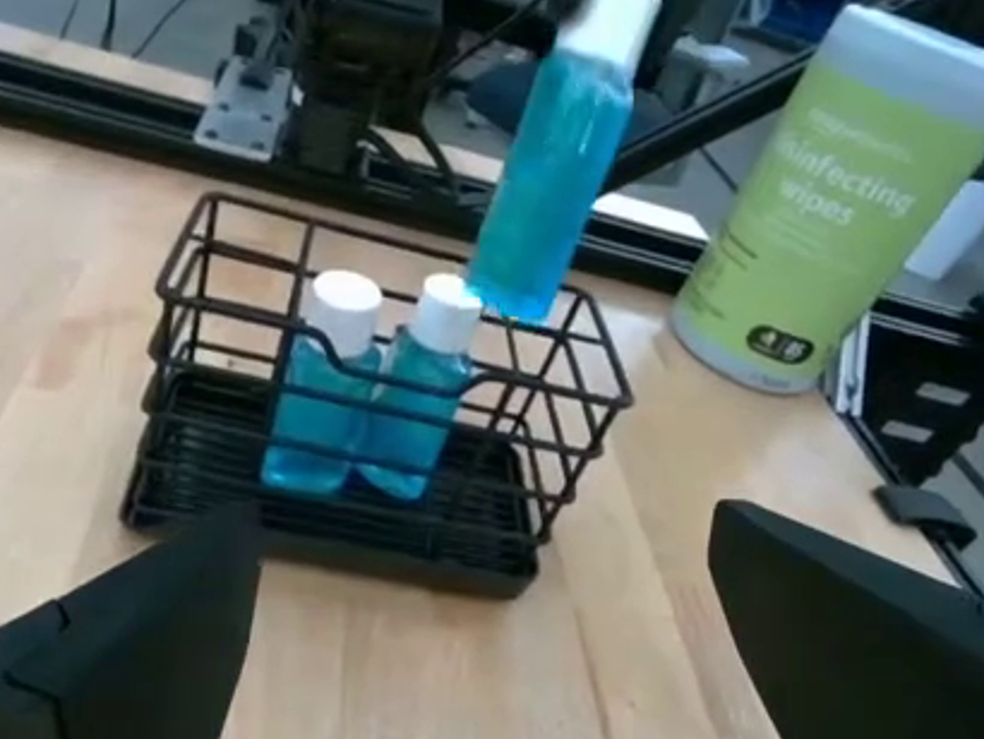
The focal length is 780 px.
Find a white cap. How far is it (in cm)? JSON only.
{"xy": [603, 34], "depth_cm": 19.5}
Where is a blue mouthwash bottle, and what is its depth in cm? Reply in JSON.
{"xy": [428, 358], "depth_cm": 26.5}
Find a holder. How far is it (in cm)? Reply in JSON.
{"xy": [454, 541], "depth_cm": 30.4}
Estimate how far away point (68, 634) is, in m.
0.068
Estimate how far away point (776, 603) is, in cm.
9.0
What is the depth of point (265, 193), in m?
0.512
